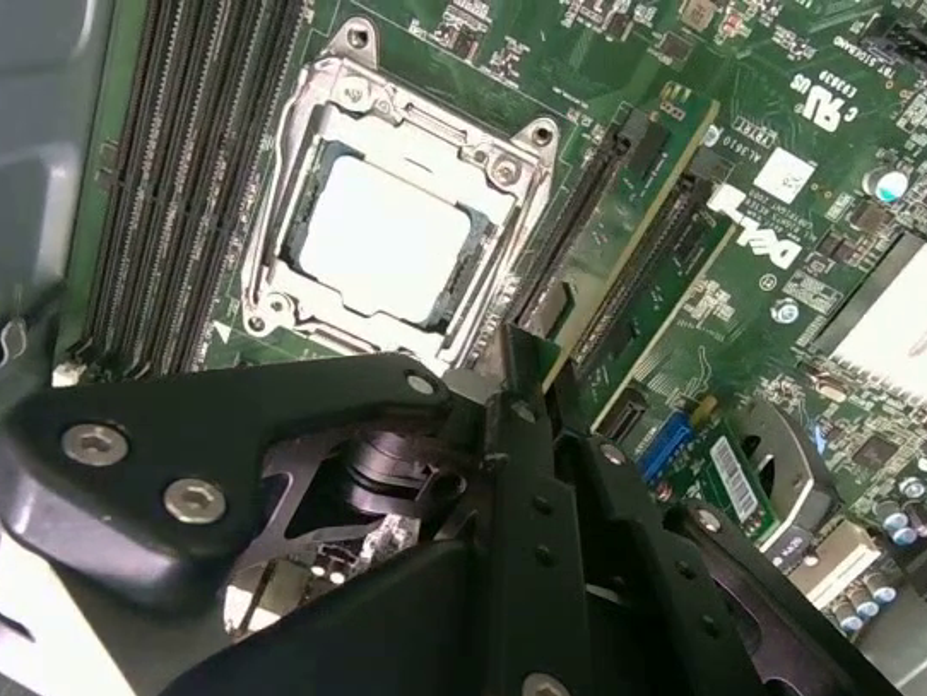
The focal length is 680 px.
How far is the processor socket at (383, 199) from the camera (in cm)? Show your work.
Actual size ≈ 7.6 cm
Edges: (276, 167), (526, 242)
Apparent size = √((526 - 276)² + (242 - 167)²) = 261 px
Depth = focal length · actual size / apparent size = 680 · 7.6 / 261 = 19.8 cm
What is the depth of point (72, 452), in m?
0.068
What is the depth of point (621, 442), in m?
0.235
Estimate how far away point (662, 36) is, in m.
0.176
